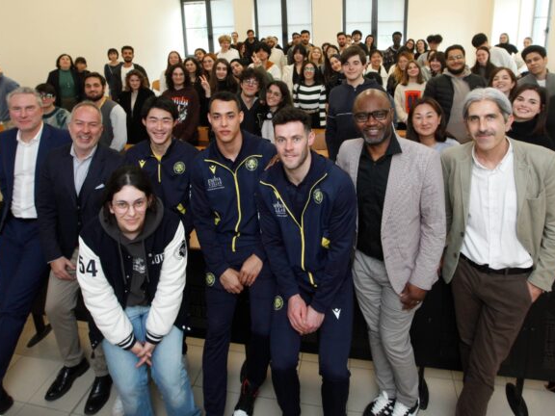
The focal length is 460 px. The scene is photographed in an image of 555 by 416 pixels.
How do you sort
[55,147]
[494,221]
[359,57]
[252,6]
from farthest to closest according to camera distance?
[252,6] → [359,57] → [55,147] → [494,221]

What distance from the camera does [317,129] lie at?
5442mm

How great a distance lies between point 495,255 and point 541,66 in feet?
10.9

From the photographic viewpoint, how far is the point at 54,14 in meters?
9.21

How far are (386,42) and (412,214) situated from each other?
1289cm

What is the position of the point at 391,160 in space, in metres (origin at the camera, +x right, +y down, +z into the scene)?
(0.51, -0.21, 2.05)

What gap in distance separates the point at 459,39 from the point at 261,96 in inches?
414

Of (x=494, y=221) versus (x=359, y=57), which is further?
(x=359, y=57)

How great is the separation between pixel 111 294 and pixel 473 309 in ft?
5.66

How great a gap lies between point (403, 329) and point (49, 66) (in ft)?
30.1

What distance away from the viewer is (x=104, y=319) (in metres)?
2.17

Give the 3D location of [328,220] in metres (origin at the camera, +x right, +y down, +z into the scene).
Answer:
(0.23, 0.05, 2.10)

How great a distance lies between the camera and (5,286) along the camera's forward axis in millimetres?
2754

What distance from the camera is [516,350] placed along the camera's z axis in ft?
7.55

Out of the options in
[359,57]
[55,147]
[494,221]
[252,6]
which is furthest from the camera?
[252,6]

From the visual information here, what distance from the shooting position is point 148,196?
86.0 inches

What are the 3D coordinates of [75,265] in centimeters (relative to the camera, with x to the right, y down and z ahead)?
(-116, 33, 267)

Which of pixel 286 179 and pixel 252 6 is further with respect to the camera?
pixel 252 6

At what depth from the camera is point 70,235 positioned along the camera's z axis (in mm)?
2643

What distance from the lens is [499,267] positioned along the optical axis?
2029mm

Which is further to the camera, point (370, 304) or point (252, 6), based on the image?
point (252, 6)

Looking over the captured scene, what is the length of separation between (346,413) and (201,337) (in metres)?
1.01

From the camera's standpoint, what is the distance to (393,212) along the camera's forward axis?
6.67 feet
